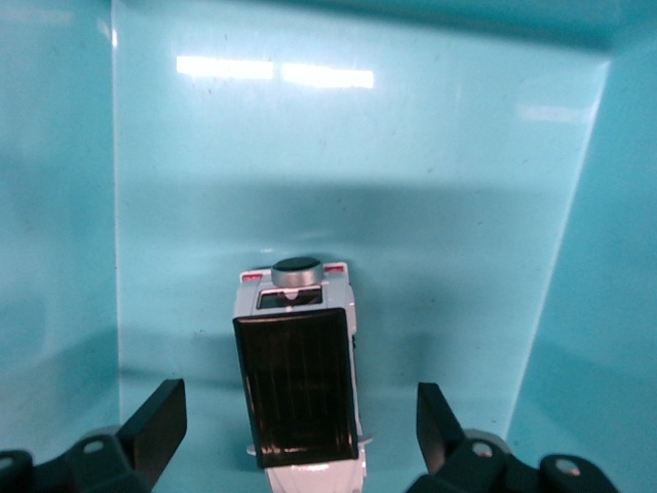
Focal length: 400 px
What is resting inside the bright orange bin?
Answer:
The bin is actually light blue, and a toy vehicle is resting inside it.
Say the depth of the surface at (626, 426).
Answer:
15.5 cm
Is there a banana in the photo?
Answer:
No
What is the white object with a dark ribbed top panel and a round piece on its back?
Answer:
A toy car
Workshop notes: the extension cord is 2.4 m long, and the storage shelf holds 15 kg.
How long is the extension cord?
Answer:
The extension cord is 2.4 m long.
What's the range from the camera to the toy car near (303, 394)?
Answer:
16.0 cm
I'd like the distance from the camera to the surface at (61, 338).
Answer:
15.8 cm
